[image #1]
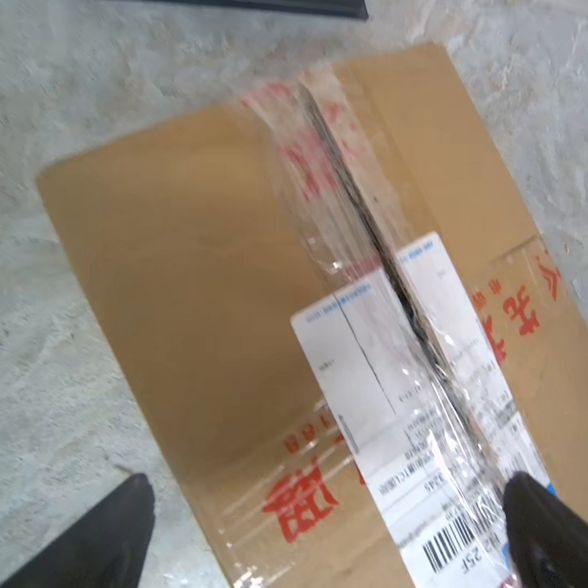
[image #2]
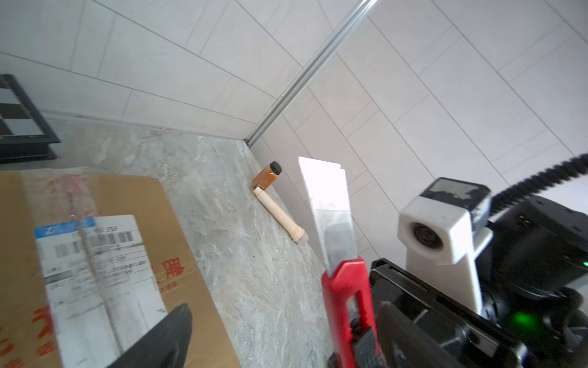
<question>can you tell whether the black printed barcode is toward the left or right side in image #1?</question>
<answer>Right.</answer>
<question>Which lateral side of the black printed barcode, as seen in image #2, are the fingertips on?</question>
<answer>Right.</answer>
